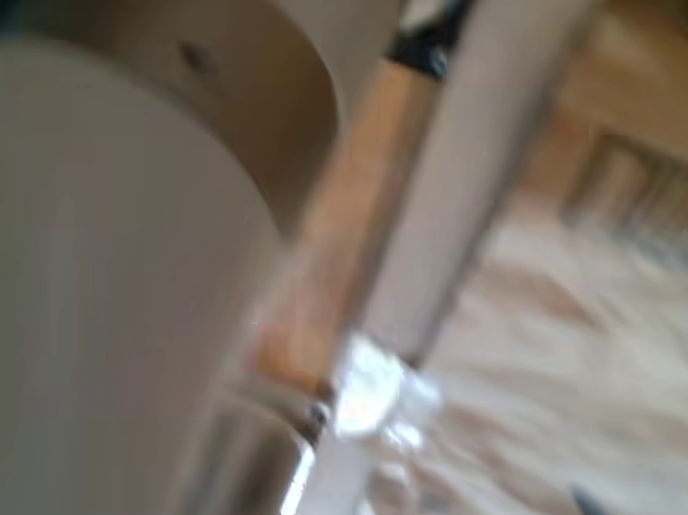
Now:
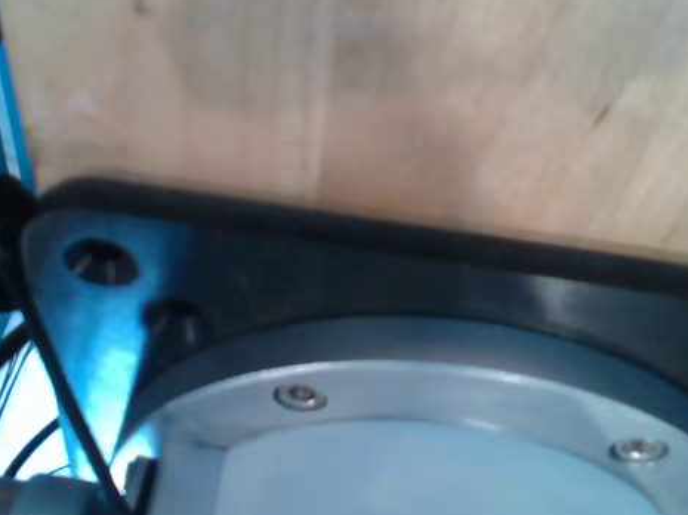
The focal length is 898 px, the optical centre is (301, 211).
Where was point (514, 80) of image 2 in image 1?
out of view
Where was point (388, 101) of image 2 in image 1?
out of view
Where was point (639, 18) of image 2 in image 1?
out of view
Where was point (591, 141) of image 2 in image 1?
out of view
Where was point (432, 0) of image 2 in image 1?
out of view
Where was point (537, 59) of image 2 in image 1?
out of view
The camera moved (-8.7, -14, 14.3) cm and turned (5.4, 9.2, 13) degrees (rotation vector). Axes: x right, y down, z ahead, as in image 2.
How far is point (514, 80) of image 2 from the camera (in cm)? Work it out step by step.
Same point in image 1: out of view, so can't triangulate
Depth ~ 10.6 cm
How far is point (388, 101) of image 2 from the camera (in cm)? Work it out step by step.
Same point in image 1: out of view, so can't triangulate
Depth ~ 11.0 cm
